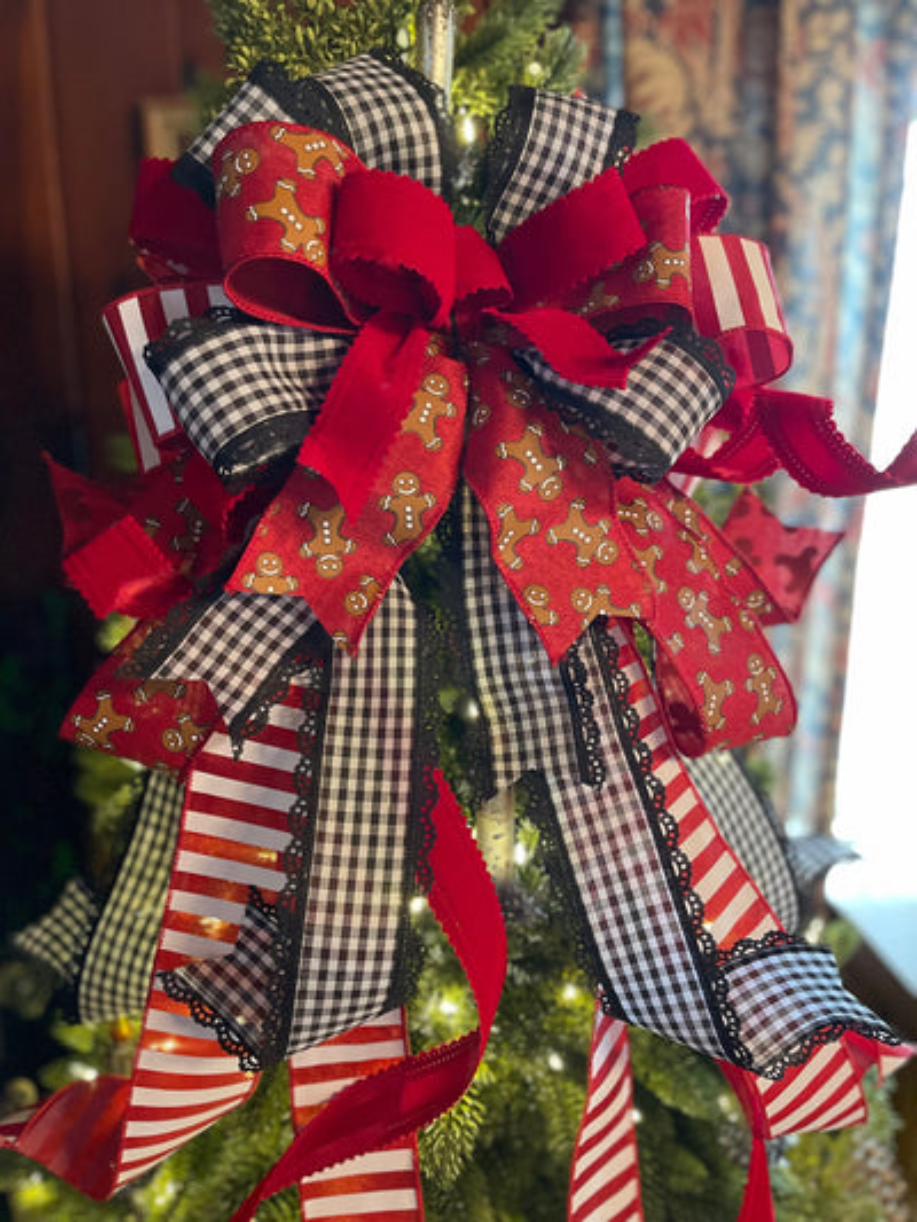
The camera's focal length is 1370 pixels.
Along its longest axis, the black checkered streamer near column 581, row 812 measures 27.4cm.
To grasp the ribbon loop near column 395, row 246, the gripper must open about 7.3cm.
A straight line from the ribbon loop near column 395, row 246 to the black lace trim near column 668, row 847 would be 29.2cm long.
The black lace trim near column 668, row 847 appears at a camera distance of 62.5cm.
